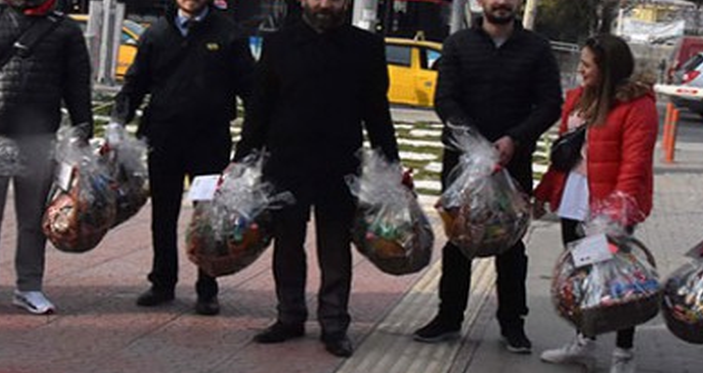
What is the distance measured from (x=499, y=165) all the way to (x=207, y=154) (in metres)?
1.68

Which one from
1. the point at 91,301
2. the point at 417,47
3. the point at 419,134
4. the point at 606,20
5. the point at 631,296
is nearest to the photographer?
the point at 631,296

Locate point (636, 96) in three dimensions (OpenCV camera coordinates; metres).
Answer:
(1.35, -0.42, 5.78)

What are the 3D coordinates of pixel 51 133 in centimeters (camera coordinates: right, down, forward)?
(-156, -28, 638)

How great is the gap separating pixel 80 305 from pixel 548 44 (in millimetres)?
2907

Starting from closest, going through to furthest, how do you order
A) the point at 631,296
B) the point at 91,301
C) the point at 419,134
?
1. the point at 631,296
2. the point at 91,301
3. the point at 419,134

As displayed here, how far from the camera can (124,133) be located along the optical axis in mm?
6574

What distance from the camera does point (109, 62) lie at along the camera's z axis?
23.9 m

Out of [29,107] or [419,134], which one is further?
[419,134]

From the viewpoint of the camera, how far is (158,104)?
6.60 meters

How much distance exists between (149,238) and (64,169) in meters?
2.89

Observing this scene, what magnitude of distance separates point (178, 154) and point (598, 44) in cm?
231

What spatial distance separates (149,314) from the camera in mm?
6651

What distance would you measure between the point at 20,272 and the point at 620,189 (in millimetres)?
3152

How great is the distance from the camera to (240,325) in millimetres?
6550

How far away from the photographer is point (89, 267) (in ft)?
25.7

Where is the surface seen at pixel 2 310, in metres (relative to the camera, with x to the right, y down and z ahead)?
(-1.85, 0.66, 6.51)

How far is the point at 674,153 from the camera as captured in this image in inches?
755

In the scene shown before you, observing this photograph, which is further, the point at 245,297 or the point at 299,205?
the point at 245,297

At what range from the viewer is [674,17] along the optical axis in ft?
240

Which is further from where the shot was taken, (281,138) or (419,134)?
(419,134)

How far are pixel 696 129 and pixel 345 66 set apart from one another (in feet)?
70.9

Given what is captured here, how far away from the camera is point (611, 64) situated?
19.0ft
